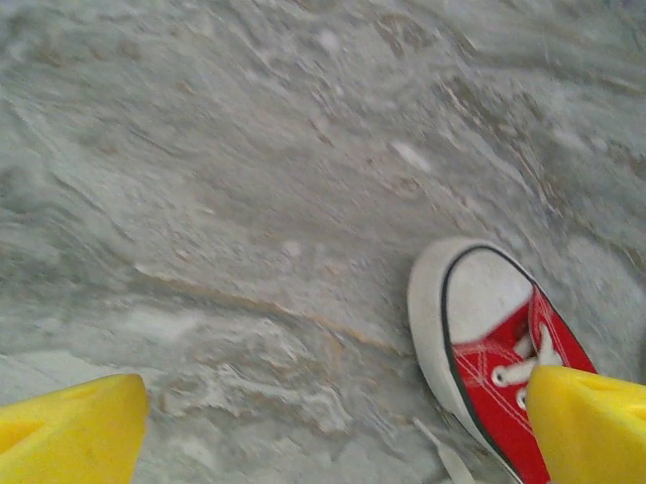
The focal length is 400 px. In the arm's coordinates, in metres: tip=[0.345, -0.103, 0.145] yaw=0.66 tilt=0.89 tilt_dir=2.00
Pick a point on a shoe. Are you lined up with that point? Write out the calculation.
Shoe: at (486, 325)
Where the gripper would land if lowered straight down: (266, 403)
Error right in the picture: about 0.106 m
Error up in the picture: about 0.038 m
Picture right, in the arm's axes = (cos(yaw), sin(yaw)) = (cos(0.66), sin(0.66)) = (0.790, 0.613)
Picture up, in the arm's axes = (-sin(yaw), cos(yaw)) = (-0.613, 0.790)
Move = error right * picture right + error up * picture up = 0.106 * (0.790, 0.613) + 0.038 * (-0.613, 0.790) = (0.060, 0.095) m
New position = tip + move = (0.345, -0.103) + (0.060, 0.095) = (0.405, -0.008) m
Length of the move = sqrt(0.060^2 + 0.095^2) = 0.112 m
Lined up (within 0.02 m)? 0.112 >= 0.02, so no
